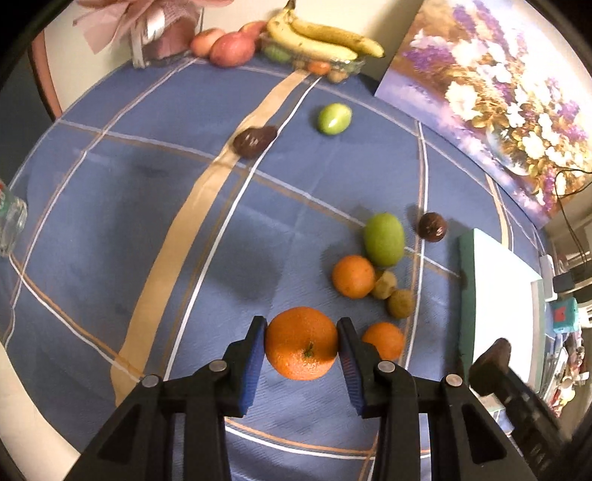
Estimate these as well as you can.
1. Which is nearer to us in this shot, the mandarin at pixel (301, 342) or pixel (176, 242)?
The mandarin at pixel (301, 342).
2. Camera-to-pixel (133, 280) range in millimetres? A rough figure will do.
Roughly 153 millimetres.
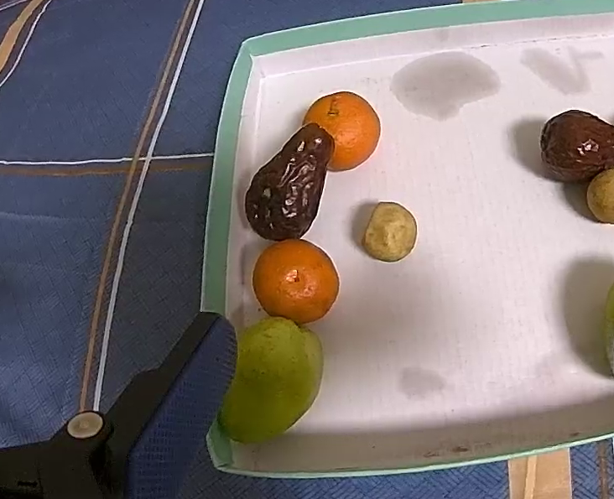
3. Which is nearer to us in this shot, pixel (275, 196) or pixel (153, 20)?
Pixel (275, 196).
4. Camera-to-pixel (161, 281) range in millimetres? A rough figure will do.
Roughly 255 millimetres.
